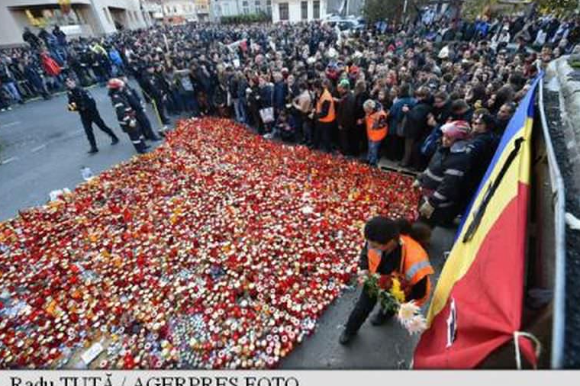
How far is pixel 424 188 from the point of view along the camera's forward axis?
14.2 feet

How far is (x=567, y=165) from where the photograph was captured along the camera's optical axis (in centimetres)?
184

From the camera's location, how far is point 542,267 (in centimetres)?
188

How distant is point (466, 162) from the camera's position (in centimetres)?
360

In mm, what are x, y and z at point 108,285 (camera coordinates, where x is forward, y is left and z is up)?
(4066, 2633, -1350)

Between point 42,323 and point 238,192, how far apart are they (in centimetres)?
359

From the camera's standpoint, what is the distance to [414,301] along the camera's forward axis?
7.79 feet

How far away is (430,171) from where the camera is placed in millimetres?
4198

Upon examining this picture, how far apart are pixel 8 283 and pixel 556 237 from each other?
6.34 meters

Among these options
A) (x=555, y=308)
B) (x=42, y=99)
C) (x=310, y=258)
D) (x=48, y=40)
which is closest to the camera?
(x=555, y=308)

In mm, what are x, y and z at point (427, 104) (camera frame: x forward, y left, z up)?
(5751, -2872, 1850)

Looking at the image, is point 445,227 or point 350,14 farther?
point 350,14

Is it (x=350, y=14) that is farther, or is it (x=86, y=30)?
(x=350, y=14)

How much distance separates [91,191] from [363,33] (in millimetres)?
19980

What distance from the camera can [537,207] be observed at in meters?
2.51

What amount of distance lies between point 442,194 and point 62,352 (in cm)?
524

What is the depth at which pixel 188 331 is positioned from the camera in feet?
11.4

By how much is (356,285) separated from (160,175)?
207 inches

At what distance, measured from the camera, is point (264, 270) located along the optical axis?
13.6ft

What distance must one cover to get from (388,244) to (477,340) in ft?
3.18

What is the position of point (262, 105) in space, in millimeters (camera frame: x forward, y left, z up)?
(8702, 843, 2720)

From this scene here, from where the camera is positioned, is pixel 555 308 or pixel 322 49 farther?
pixel 322 49

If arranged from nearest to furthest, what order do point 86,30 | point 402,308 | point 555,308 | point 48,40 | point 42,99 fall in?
point 555,308 → point 402,308 → point 42,99 → point 48,40 → point 86,30
